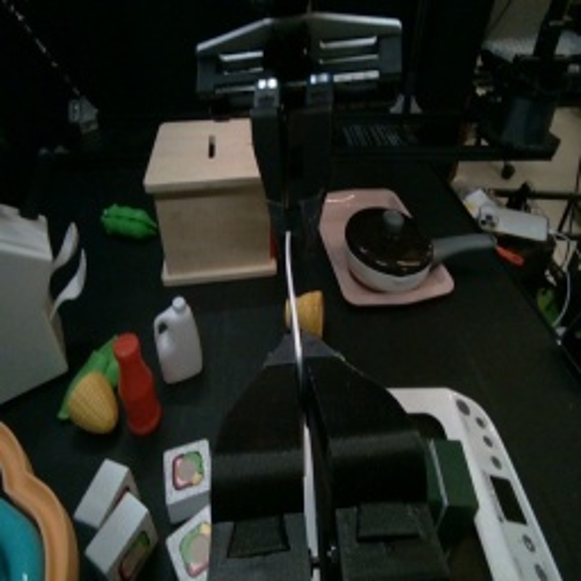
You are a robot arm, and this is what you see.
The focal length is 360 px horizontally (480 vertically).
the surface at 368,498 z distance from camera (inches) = 2.8
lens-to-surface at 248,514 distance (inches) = 2.7
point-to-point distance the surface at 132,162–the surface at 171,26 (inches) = 7.7
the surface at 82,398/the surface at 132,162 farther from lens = surface at 132,162
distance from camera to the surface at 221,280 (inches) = 15.5
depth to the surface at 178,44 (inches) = 24.0
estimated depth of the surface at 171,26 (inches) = 23.6
